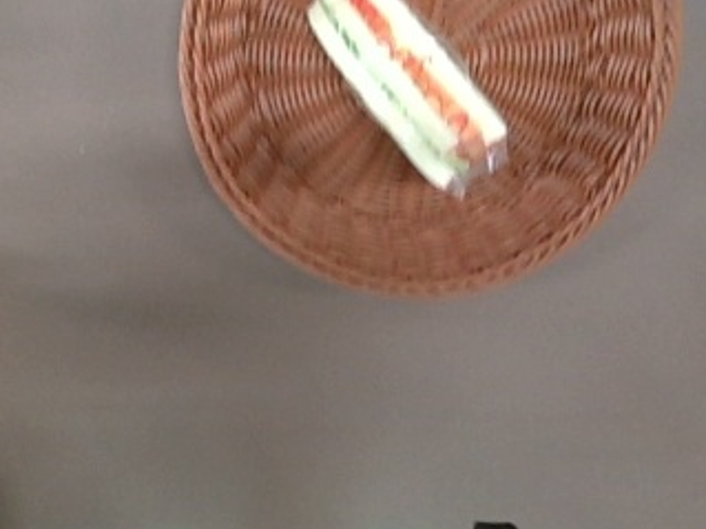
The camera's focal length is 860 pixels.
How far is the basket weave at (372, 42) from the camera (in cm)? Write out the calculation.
Real size ≈ 28.8 cm
Edge pixels: (182, 42), (678, 42)
Size in the image = 678 - 182 = 496 px
Distance = focal length × real size / size in the image = 860 × 28.8 / 496 = 49.9 cm
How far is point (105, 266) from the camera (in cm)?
61.3
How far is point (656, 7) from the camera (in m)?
0.489
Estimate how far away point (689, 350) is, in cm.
62.3
